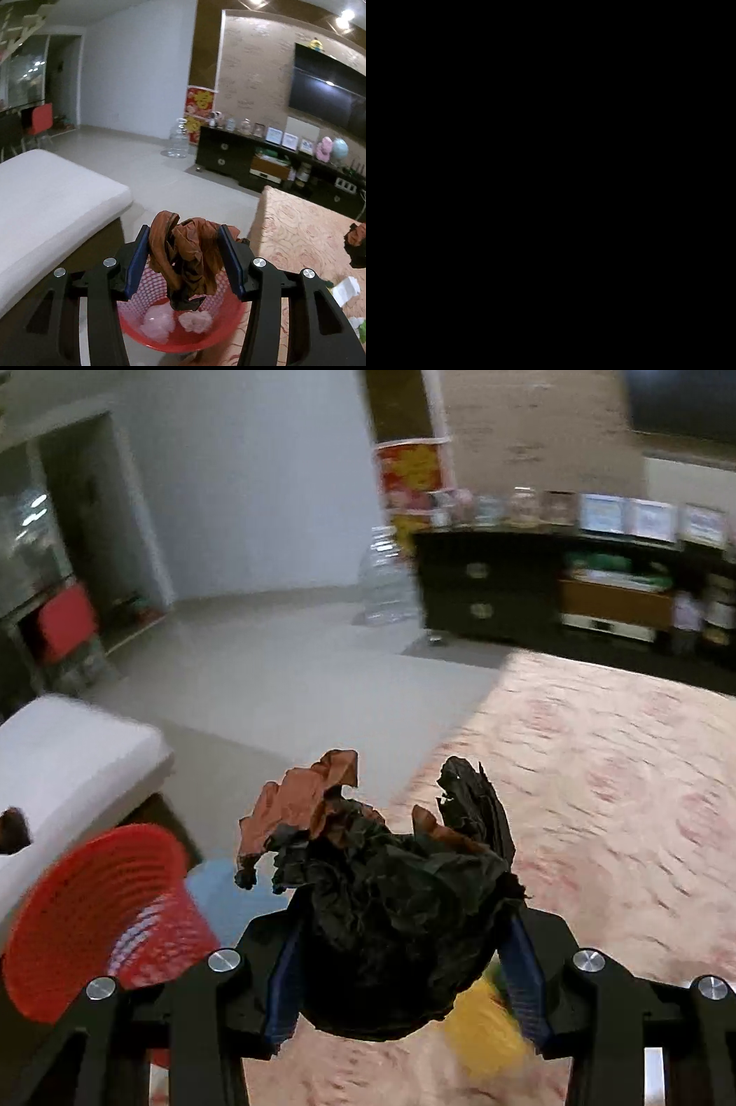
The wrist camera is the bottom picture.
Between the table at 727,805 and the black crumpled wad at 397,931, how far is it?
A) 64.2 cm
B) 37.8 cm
B

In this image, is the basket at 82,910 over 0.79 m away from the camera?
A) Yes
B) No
B

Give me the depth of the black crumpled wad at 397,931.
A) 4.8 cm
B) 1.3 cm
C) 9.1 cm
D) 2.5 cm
C

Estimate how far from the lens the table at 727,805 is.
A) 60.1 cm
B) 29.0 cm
B

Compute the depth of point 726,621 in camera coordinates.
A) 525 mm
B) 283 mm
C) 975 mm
C

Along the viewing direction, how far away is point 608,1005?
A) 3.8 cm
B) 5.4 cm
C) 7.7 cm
B

